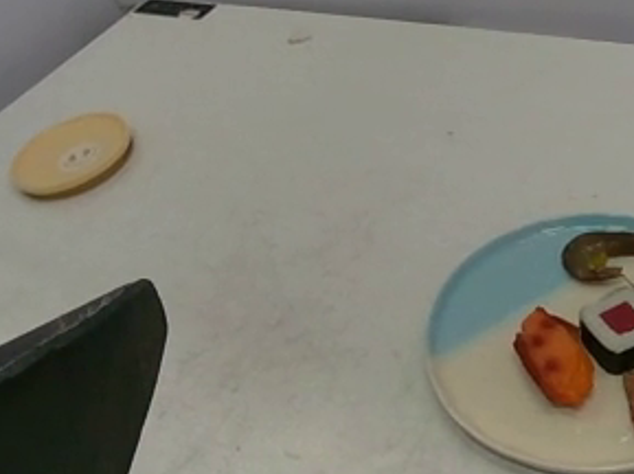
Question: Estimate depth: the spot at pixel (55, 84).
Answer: 98.7 centimetres

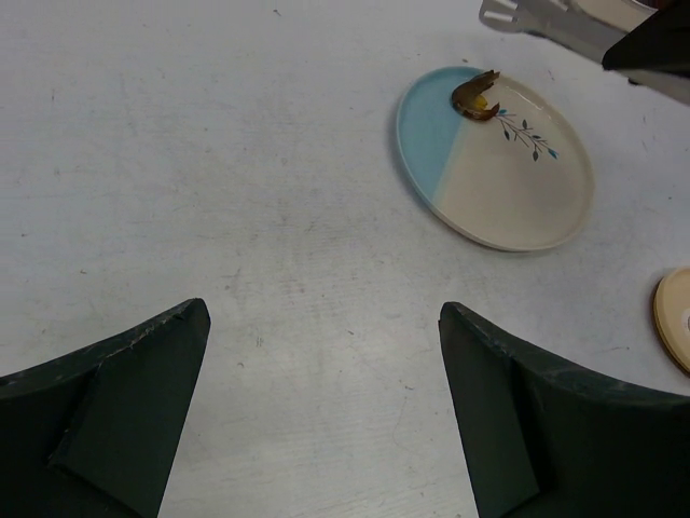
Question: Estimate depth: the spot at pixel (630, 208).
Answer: 43.3 centimetres

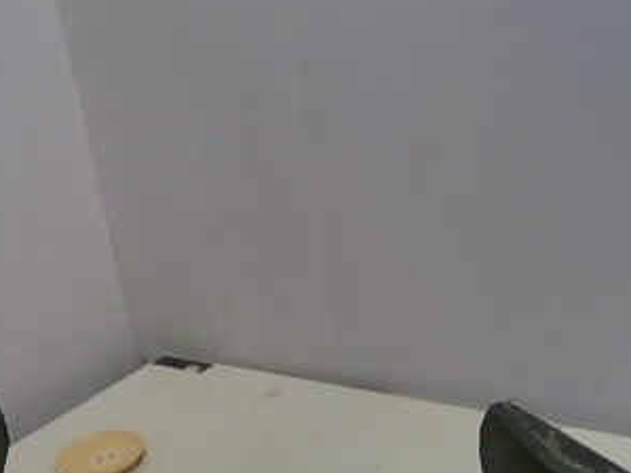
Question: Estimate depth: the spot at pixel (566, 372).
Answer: 97.6 centimetres

